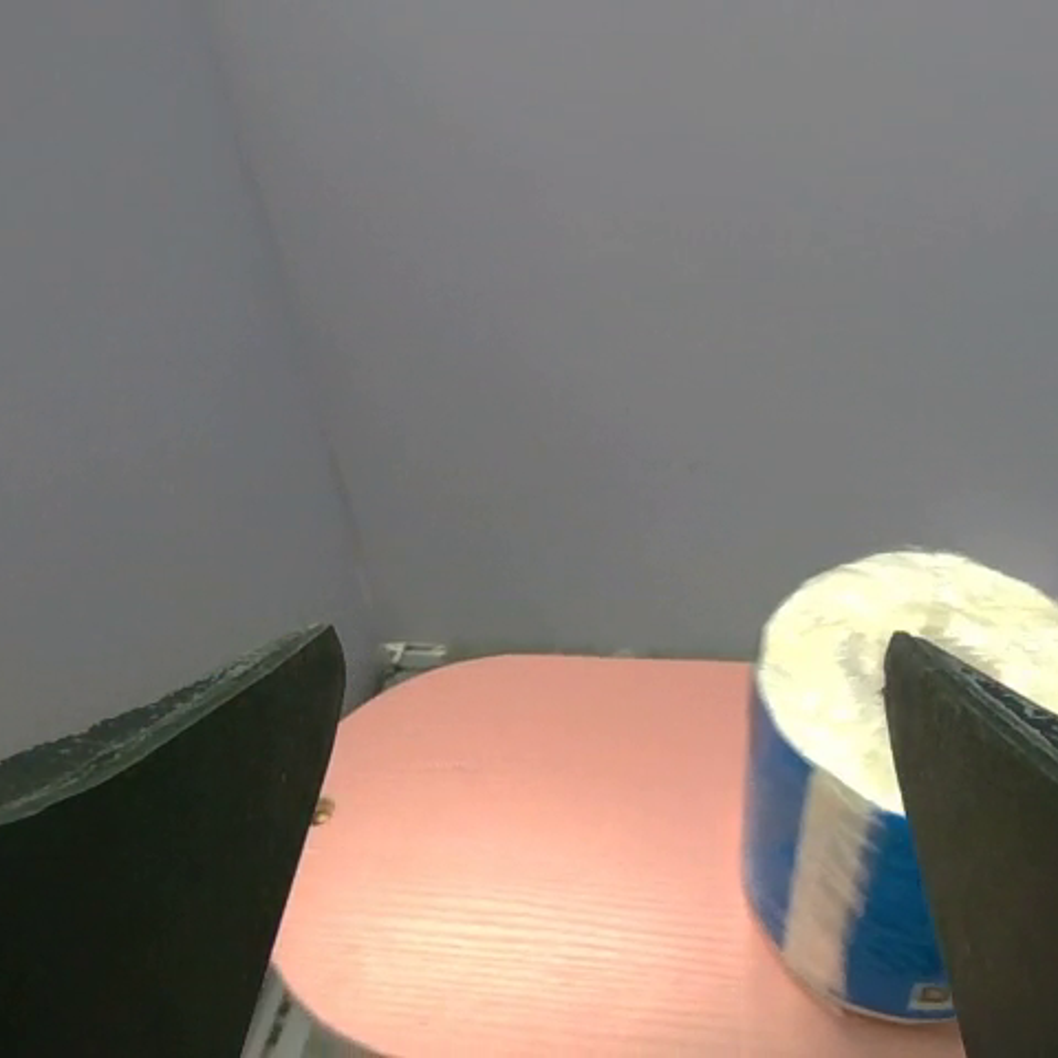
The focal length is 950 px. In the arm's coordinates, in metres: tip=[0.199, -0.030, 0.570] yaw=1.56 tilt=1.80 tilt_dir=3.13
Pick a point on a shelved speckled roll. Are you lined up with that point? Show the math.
Shelved speckled roll: at (829, 869)
Where the gripper would land, going straight down: below the image
Offset right in the image: about 0.057 m
Offset up in the image: about 0.049 m
Image right, in the arm's axes = (cos(yaw), sin(yaw)) = (cos(1.56), sin(1.56)) = (0.011, 1.000)
Image up, in the arm's axes = (-sin(yaw), cos(yaw)) = (-1.000, 0.011)
Move = offset right * image right + offset up * image up = 0.057 * (0.011, 1.000) + 0.049 * (-1.000, 0.011) = (-0.048, 0.058) m
New position = tip + move = (0.199, -0.030) + (-0.048, 0.058) = (0.151, 0.028) m
Length of the move = sqrt((-0.048)^2 + 0.058^2) = 0.075 m
Lined up (within 0.02 m)? 0.075 >= 0.02, so no
